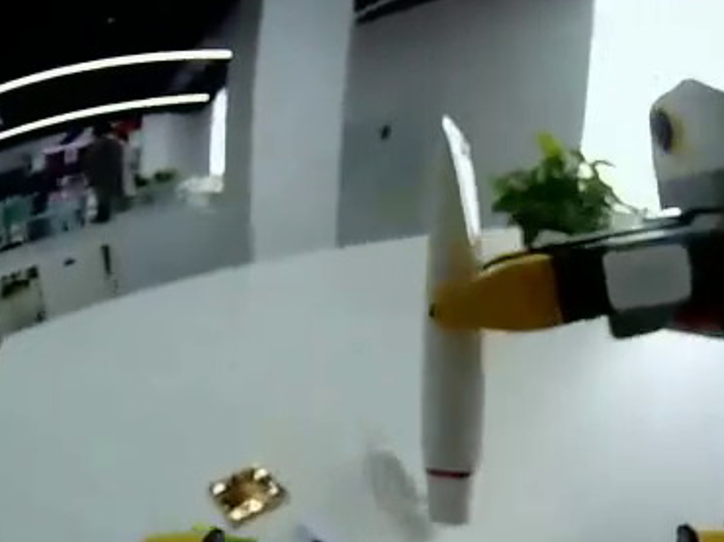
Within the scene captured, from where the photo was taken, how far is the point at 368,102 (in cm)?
336.4

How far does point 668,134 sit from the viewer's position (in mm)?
147

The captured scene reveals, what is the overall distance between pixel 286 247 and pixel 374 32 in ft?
6.64

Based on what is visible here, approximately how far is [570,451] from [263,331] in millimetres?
519

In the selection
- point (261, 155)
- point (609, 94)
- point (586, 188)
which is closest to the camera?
point (586, 188)

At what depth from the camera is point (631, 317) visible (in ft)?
0.45

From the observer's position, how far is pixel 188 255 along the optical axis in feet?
3.78

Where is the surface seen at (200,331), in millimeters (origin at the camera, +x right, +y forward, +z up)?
(-293, 705, -96)

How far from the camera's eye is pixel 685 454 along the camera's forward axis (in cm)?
33.1

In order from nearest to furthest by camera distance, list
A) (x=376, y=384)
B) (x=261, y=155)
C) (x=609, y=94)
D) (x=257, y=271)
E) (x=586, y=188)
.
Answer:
(x=376, y=384)
(x=586, y=188)
(x=257, y=271)
(x=609, y=94)
(x=261, y=155)

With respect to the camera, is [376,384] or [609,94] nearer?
[376,384]

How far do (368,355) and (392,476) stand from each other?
0.928ft

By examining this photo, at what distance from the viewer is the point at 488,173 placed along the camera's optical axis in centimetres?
270.0

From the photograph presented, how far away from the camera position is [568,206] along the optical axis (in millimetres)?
896

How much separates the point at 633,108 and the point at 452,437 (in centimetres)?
249.1

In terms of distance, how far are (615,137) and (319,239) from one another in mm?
2132

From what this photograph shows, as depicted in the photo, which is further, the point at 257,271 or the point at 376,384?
the point at 257,271

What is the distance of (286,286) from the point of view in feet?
3.06

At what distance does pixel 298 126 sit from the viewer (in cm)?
273.2

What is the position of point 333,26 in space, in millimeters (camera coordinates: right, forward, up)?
(-276, 2600, 1756)

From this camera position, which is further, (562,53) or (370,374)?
(562,53)

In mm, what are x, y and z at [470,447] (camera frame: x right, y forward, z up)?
(47, 167, -77)

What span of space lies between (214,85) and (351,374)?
15.447 feet
